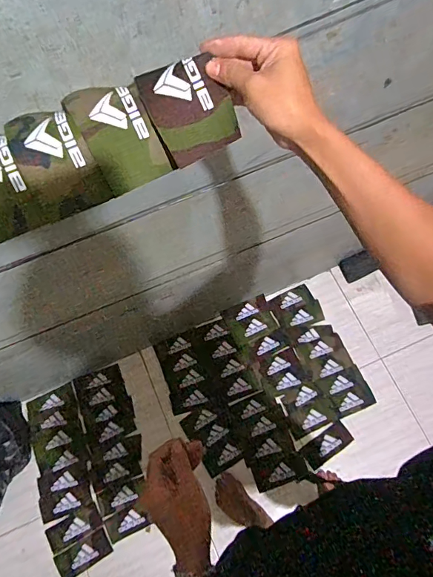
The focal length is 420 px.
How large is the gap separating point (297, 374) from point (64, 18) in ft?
4.36

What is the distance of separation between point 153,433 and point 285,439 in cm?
47.1

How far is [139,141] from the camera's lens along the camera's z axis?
1.436 ft

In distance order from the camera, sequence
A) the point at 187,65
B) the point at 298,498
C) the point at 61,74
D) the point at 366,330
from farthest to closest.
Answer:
1. the point at 366,330
2. the point at 298,498
3. the point at 61,74
4. the point at 187,65

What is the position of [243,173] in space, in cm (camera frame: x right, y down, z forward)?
(5.2, -22.0, 80.1)

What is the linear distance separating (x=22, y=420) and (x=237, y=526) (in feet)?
2.67

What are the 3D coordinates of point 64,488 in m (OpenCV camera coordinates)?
(-0.525, 0.692, 1.447)

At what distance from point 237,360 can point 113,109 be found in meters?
1.21

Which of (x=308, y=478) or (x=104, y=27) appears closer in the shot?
(x=104, y=27)

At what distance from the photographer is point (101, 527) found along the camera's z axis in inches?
56.96

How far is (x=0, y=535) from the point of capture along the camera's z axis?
134.8 cm

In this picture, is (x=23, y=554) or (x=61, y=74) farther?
(x=23, y=554)

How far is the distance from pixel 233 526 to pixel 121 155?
132.9cm

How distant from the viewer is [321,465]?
1.44 meters

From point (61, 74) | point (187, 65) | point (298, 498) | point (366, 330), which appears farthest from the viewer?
point (366, 330)

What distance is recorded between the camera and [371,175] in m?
0.40

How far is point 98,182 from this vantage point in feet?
1.45

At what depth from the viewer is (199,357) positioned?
5.029 ft

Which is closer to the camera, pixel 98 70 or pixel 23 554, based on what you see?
pixel 98 70

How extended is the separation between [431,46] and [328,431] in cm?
119.2

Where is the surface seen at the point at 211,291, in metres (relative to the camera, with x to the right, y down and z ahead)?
(-0.018, 0.012, 1.549)

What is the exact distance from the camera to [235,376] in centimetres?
152.2

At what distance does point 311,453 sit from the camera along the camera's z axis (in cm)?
144.8
